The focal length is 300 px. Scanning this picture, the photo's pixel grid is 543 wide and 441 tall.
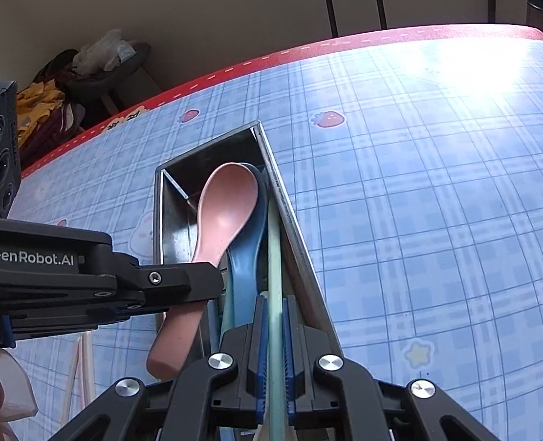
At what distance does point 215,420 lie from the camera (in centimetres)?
6.5

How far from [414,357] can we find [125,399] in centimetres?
14.5

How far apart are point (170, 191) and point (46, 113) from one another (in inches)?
29.87

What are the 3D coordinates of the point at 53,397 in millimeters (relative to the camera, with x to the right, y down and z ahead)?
(-211, 169, 194)

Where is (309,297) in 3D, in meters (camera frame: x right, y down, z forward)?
(0.018, 0.037, 0.140)

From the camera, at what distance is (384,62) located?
291 mm

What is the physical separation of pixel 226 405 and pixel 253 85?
1.139 feet

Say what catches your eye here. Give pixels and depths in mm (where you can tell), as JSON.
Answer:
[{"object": "blue spoon", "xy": [249, 243], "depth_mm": 178}, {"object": "pale green chopstick", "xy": [274, 253]}]

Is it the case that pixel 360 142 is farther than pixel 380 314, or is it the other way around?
pixel 360 142

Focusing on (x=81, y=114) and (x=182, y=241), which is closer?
(x=182, y=241)

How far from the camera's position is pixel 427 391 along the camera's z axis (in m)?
0.062

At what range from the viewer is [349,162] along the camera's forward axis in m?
0.229

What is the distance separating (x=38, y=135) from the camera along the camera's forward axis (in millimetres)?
627

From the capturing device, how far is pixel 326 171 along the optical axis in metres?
0.232

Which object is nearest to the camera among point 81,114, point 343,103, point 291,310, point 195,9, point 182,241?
point 291,310

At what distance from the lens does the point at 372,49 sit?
314mm

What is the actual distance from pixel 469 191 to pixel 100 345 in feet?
1.034

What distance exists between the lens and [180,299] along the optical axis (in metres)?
0.124
